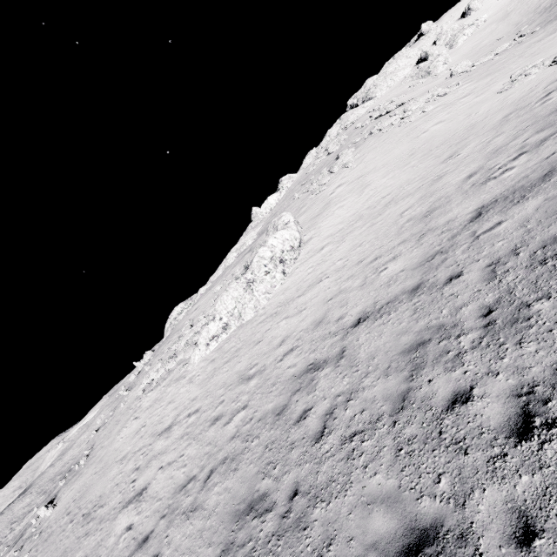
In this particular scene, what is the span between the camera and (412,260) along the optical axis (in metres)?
10.6

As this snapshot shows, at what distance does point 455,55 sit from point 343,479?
248ft

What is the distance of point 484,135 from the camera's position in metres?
16.2

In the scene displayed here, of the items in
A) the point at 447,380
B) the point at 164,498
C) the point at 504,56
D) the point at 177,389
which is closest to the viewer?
the point at 447,380

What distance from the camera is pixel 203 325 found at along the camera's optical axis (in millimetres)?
22594

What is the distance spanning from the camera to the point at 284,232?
19.5m

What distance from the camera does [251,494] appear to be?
22.7 ft

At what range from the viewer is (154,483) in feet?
35.9

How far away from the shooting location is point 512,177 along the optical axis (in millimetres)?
10641

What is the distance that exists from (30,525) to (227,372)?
62.6 ft

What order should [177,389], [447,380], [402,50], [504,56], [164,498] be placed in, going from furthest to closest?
[402,50], [504,56], [177,389], [164,498], [447,380]

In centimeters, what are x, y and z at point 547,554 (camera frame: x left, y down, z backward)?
(-290, 297, -300)

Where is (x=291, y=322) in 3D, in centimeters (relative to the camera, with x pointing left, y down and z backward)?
(-62, 216, -1372)

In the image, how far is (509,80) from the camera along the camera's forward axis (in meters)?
20.9

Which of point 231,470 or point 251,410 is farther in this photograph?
point 251,410

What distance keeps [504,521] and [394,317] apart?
5458mm

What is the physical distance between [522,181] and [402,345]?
7.99 meters

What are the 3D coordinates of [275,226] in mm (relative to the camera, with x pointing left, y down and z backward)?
(275, -4669, -25109)

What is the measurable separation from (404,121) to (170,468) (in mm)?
33901

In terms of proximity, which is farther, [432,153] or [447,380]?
[432,153]

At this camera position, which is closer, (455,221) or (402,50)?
(455,221)

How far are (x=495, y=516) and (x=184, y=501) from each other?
8.65m

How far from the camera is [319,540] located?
483 centimetres
